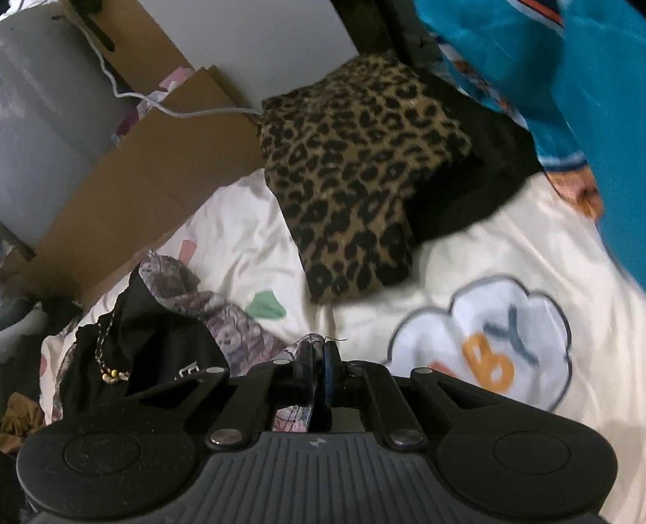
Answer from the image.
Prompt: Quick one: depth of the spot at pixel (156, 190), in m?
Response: Approx. 0.530 m.

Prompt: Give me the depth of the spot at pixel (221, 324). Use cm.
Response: Approx. 31.8 cm.

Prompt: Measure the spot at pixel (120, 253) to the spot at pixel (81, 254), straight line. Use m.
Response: Approx. 0.137 m.

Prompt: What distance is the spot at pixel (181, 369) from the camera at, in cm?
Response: Approx. 30.0 cm.

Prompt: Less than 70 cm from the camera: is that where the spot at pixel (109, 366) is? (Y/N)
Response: Y.

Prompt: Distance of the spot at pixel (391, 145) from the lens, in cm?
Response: Approx. 26.4 cm.

